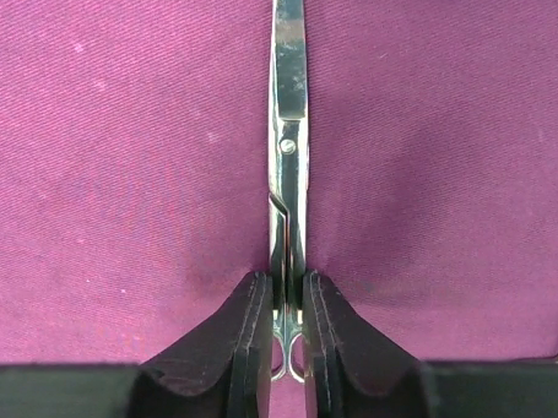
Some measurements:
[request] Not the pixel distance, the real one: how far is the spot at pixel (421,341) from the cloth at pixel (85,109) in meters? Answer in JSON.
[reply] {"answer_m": 0.121}
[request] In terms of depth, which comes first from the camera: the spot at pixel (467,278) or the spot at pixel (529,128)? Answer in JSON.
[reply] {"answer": "spot at pixel (529,128)"}
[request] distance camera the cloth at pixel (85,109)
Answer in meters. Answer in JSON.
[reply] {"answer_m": 0.124}
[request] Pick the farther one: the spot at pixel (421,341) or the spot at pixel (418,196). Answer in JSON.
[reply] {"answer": "spot at pixel (421,341)"}
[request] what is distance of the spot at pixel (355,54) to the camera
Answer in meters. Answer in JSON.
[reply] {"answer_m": 0.113}
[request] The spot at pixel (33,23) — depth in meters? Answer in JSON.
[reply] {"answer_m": 0.115}
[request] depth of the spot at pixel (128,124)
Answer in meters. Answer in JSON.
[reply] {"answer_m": 0.126}
